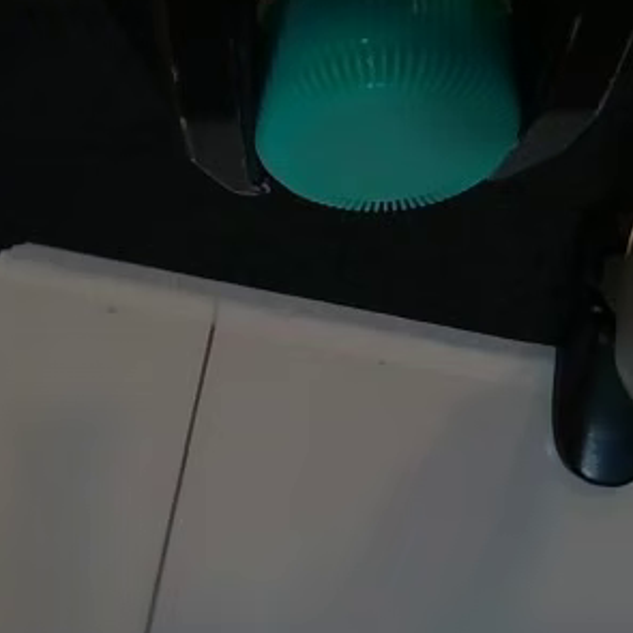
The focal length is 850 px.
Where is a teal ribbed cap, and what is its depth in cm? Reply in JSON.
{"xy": [391, 97], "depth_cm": 7.9}
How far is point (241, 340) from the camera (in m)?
0.586
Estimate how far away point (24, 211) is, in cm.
60.2
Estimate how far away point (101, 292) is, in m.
0.592
